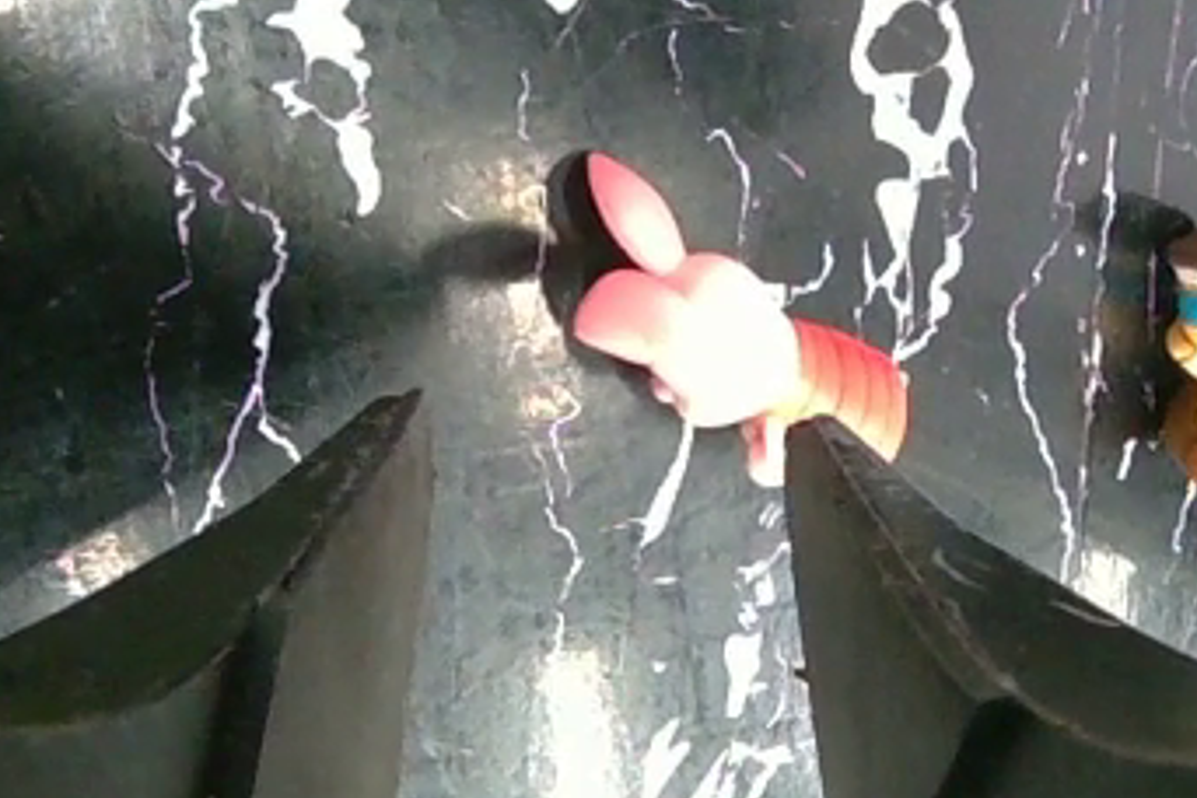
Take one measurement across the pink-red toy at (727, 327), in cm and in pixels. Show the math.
Physical size: about 2.0 cm
Endpoints: (670, 405), (762, 281)
Size in the image = sqrt((762 - 670)^2 + (405 - 281)^2) = 154 px
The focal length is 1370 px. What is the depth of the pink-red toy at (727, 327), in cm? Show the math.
Depth = focal length * physical size / size in the image = 1370 * 2.0 / 154 = 17.8 cm
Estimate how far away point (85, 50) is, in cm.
13.3
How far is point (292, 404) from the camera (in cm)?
15.5
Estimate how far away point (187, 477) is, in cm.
15.0
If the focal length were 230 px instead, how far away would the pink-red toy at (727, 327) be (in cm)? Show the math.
Depth = focal length * physical size / size in the image = 230 * 2.0 / 154 = 3.0 cm
